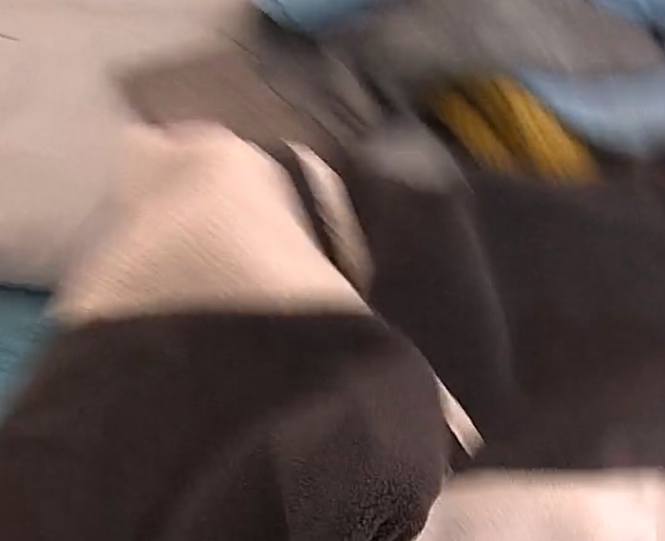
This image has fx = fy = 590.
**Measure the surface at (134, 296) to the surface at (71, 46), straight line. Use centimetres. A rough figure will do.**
around 25 cm

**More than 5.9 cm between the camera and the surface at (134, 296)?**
yes

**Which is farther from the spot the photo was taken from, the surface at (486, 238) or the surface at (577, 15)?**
the surface at (577, 15)

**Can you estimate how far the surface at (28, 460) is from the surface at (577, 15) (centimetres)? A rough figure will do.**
around 32 cm

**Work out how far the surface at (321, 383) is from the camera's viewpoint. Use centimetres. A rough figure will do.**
around 11 cm

